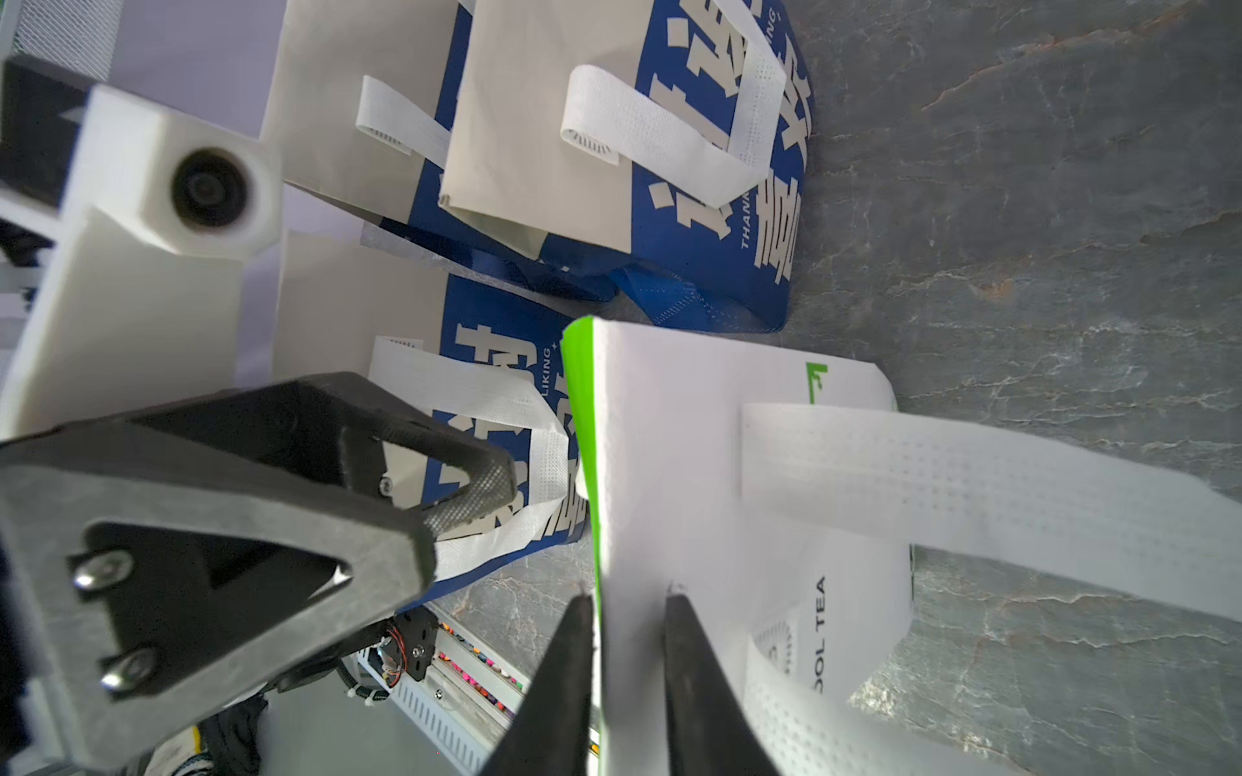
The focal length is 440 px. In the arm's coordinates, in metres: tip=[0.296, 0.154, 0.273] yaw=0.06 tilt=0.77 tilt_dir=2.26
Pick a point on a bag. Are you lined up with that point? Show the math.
Bag: pixel (407, 311)
Spot straight below the gripper: (627, 625)
Error right in the picture ≈ -0.174 m
Error up in the picture ≈ 0.104 m
Picture right, in the arm's axes = (cos(yaw), sin(yaw)) = (cos(0.06), sin(0.06)) = (0.998, 0.060)
Picture up, in the arm's axes = (-sin(yaw), cos(yaw)) = (-0.060, 0.998)
Move = error right × picture right + error up × picture up = -0.174 × (0.998, 0.060) + 0.104 × (-0.060, 0.998) = (-0.180, 0.093) m
Target = tip + move = (0.296, 0.154) + (-0.180, 0.093) = (0.116, 0.247) m
Distance to move = √((-0.180)² + 0.093²) = 0.203 m
Lined up (within 0.02 m)? 0.203 ≥ 0.02, so no
